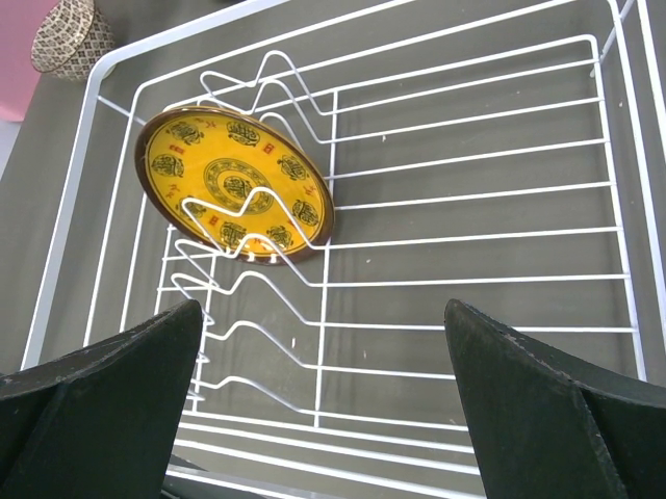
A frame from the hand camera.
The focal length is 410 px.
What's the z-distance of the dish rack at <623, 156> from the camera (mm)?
264 mm

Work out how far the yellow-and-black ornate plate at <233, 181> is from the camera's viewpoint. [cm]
30.3 cm

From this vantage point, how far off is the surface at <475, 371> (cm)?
12.0 cm

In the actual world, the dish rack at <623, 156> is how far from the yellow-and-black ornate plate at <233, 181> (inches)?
10.5 in

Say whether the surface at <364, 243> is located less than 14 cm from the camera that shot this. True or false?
false

